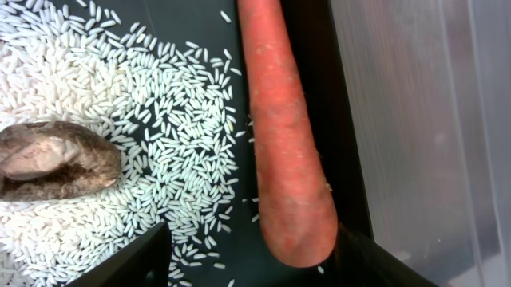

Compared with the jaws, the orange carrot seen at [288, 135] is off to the right.
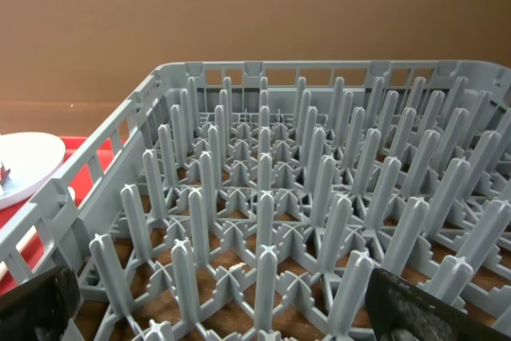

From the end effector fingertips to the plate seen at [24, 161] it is 441 millimeters.
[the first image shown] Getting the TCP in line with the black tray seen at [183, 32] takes 35 millimeters to the left and 66 millimeters up.
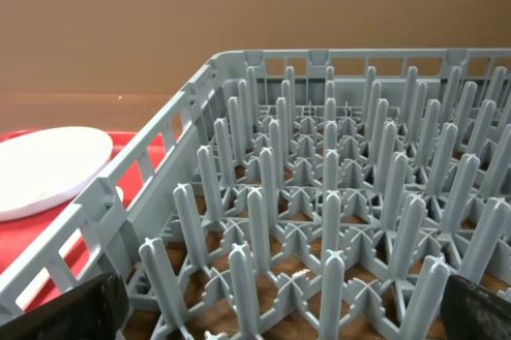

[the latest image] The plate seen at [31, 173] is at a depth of 409 millimeters.
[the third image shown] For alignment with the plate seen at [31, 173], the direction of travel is left.
